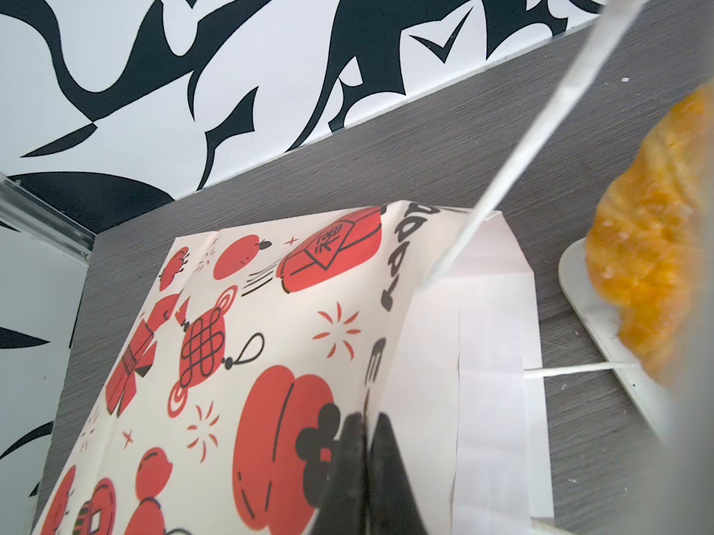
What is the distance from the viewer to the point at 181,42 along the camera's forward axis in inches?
14.30

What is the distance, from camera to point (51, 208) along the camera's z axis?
0.480 m

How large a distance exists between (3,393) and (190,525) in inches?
16.90

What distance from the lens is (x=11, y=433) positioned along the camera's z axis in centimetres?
39.6

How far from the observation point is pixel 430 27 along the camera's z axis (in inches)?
16.19

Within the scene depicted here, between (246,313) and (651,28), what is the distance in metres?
0.556

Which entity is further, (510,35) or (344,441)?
(510,35)

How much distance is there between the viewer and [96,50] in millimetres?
351

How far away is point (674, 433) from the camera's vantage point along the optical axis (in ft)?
0.750

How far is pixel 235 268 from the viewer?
0.219m

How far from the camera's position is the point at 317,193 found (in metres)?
0.418

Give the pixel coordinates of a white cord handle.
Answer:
(543, 128)

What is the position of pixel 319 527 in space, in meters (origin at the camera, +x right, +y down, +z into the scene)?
(-0.007, 0.043, 0.063)

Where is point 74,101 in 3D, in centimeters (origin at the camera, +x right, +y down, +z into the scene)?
(-32.7, -18.0, 38.4)

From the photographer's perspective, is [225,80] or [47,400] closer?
[225,80]

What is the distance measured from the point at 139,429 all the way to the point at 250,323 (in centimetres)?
8.2

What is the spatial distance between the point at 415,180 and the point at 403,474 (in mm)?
343

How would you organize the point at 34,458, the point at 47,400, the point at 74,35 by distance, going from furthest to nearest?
the point at 47,400, the point at 34,458, the point at 74,35
